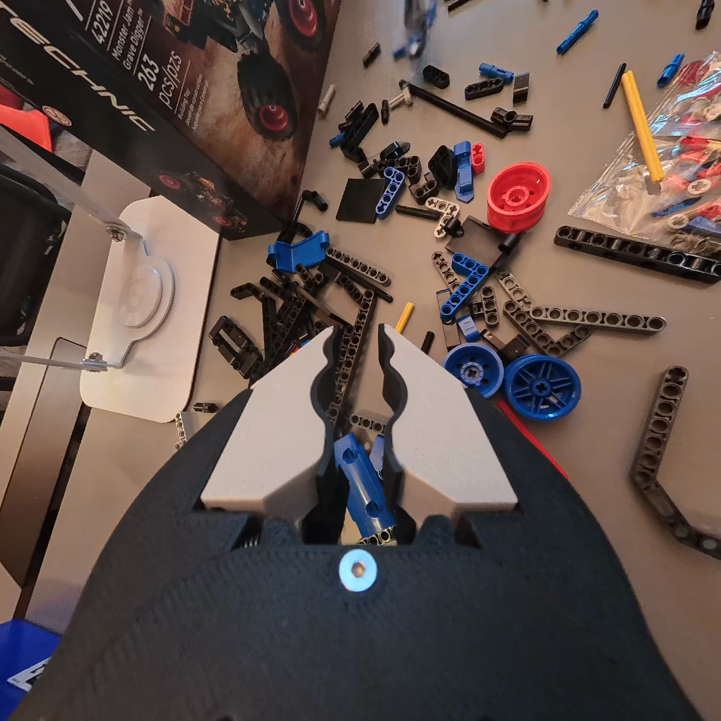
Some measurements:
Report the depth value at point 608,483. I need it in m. 0.143
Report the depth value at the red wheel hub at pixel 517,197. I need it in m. 0.171
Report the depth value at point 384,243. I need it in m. 0.211
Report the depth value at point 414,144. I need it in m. 0.213
